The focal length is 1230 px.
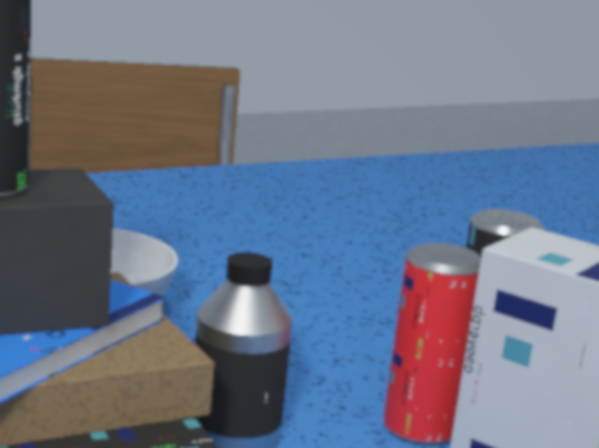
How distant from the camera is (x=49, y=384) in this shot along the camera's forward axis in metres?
0.68

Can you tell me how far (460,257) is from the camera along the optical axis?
2.774ft

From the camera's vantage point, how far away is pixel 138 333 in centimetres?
76.2

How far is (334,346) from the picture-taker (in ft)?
3.33

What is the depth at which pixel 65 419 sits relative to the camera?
697 mm

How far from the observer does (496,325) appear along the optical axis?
0.80 meters

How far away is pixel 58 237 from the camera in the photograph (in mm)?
695

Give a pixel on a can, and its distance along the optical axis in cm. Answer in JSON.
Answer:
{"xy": [430, 342], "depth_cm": 84.0}
